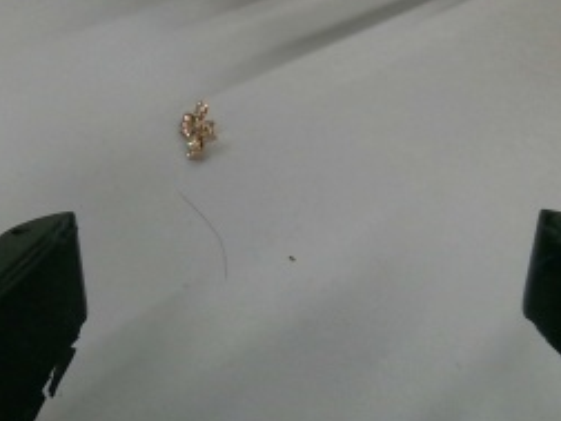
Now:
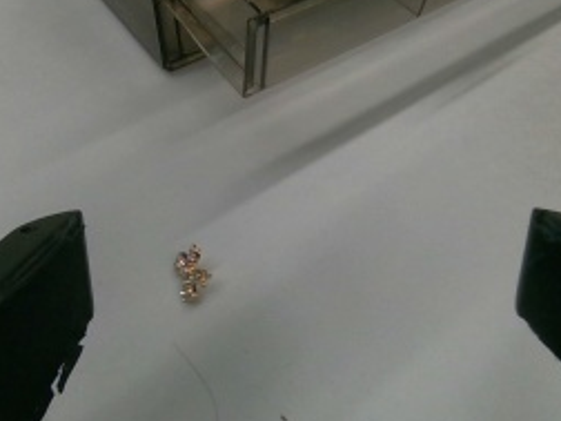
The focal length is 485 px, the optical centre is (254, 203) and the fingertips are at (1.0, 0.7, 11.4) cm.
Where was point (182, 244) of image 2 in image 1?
[187, 106]
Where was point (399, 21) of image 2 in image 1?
out of view
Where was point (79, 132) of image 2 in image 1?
[80, 18]
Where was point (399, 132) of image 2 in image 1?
[398, 31]
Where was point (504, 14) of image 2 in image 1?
out of view
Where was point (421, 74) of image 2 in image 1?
out of view
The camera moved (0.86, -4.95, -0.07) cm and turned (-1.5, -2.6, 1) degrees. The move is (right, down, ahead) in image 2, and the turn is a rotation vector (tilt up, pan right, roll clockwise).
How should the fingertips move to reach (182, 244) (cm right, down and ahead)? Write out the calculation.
In image 1: (187, 106)
Lens distortion: small
With the camera's turn undone = (187, 106) rotated by (1.5, 2.6, -1) degrees = (207, 94)
Parallax in y = 94 - 244 = -150 px
Pixels from centre = 94 - 203 = -109 px
Depth = (focal length × move down - pixels from centre × move ahead) / parallax = (485 × (-4.95) - (-109) × (-0.07)) / (-150) = (-2400.75 - 7.63) / (-150) = -2408.38 / (-150) = 16.1 cm
Right of the camera = (x - centre x) × depth / focal length = (182 - 254) × 16.1 / 485 = -2.4 cm
Down from the camera = (y - centre y) × depth / focal length = (244 - 203) × 16.1 / 485 = 1.4 cm
From the fingertips = (right, down, depth) - fingertips = (-2.4, 1.4, 16.1) - (1.0, 0.7, 11.4) = (-3.4, 0.7, 4.7) cm
Between the fingers? no
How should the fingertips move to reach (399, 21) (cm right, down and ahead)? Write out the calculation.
In image 1: out of view, so can't triangulate
Estimated depth ≈ 17.7 cm
Right of the camera = (x - centre x) × depth / focal length = (399 - 254) × 17.7 / 485 = 5.3 cm
Down from the camera = (y - centre y) × depth / focal length = (21 - 203) × 17.7 / 485 = -6.6 cm
From the fingertips = (right, down, depth) - fingertips = (5.3, -6.6, 17.7) - (1.0, 0.7, 11.4) = (4.3, -7.3, 6.3) cm
Between the fingers? no
